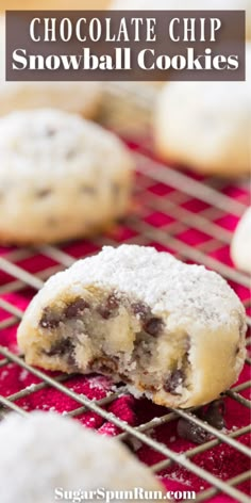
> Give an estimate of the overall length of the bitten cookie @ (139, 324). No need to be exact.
about 0.04 m
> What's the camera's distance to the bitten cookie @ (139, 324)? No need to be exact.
about 0.29 m
